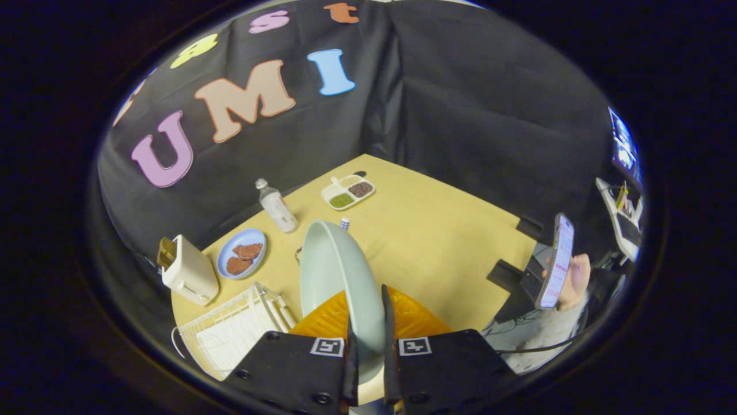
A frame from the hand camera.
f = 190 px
### Distance of the orange mat located at (x=414, y=314) from camera < 7 cm? Reply YES or NO.
NO

### What is the depth value of the spot at (x=231, y=142) in centimeters? Tell me briefly.
It's about 55.8 cm away.

### Which is at less depth: the divided tray located at (x=348, y=191) or the spot at (x=485, y=166)? Tell me briefly.
The divided tray located at (x=348, y=191), it seems.

### From the camera's viewpoint, is the spot at (x=225, y=203) closer in than the yellow table located at (x=449, y=242)? Reply YES or NO.
NO

